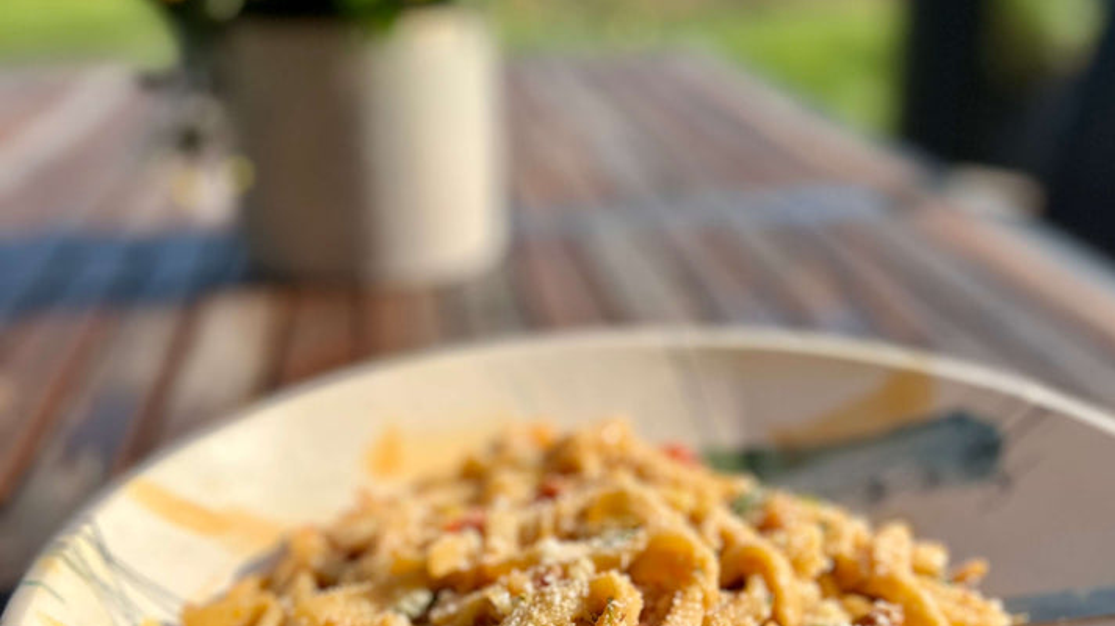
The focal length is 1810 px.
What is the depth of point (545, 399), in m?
0.70
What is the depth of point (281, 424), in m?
0.66
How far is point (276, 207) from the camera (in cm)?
91.6
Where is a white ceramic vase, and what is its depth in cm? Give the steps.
Position in the image: (371, 144)
Edge pixels: (224, 35), (501, 248)
Span in pixels = √((501 - 224)² + (248 - 35)²) = 349 px
Real span ≈ 17.3 cm
Distance from the camera = focal length · real span / span in pixels = 1810 · 17.3 / 349 = 89.7 cm
